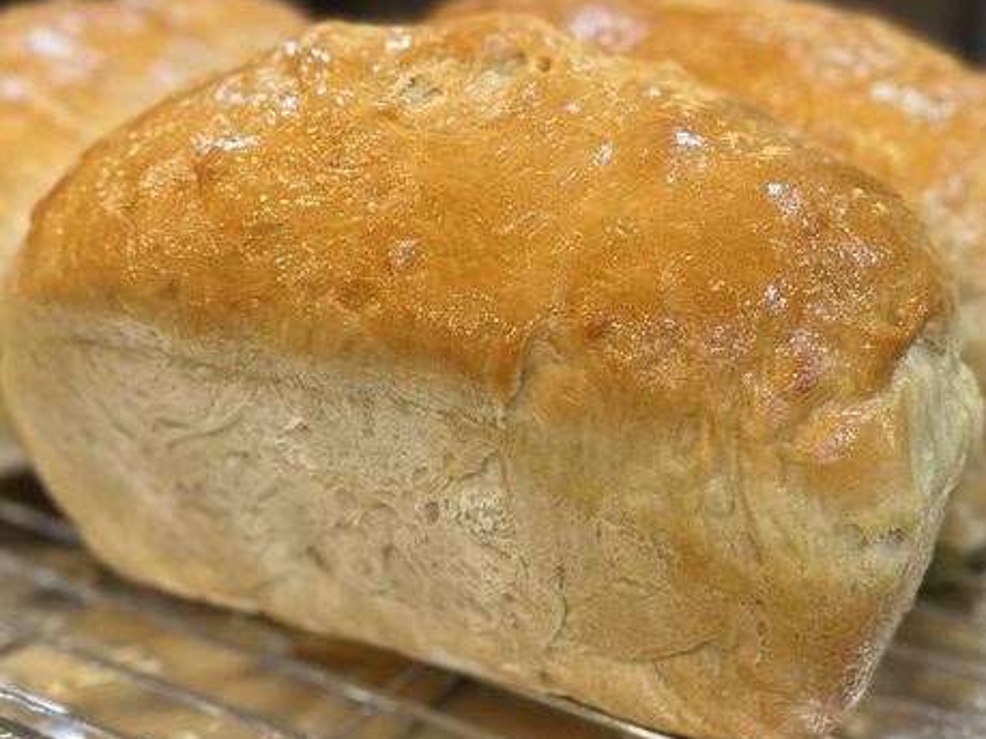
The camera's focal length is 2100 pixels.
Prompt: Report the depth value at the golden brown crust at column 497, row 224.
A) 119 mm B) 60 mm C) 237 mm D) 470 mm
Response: D)

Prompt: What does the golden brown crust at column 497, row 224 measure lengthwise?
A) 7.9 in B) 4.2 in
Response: A)

